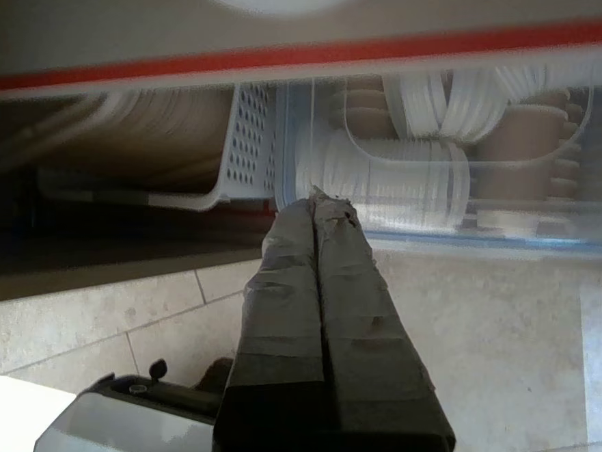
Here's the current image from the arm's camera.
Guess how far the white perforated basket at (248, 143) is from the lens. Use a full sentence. The white perforated basket at (248, 143) appears at a camera distance of 48.1 cm.
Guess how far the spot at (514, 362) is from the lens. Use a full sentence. The spot at (514, 362) appears at a camera distance of 60.8 cm.
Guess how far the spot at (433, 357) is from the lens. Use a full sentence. The spot at (433, 357) appears at a camera distance of 64.2 cm.
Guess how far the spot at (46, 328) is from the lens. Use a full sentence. The spot at (46, 328) appears at a camera distance of 86.7 cm.
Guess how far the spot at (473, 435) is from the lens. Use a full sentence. The spot at (473, 435) appears at a camera distance of 62.0 cm.
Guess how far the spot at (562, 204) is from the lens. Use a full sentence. The spot at (562, 204) appears at a camera distance of 33.8 cm.
